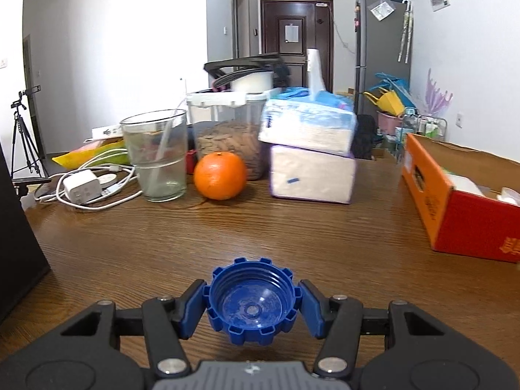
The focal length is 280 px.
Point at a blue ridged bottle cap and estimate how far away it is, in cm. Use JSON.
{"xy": [253, 300], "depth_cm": 14.3}
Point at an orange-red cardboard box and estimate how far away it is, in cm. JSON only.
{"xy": [461, 223], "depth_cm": 20.9}
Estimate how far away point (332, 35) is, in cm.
352.6
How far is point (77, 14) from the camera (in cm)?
205.5
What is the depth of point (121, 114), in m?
2.642
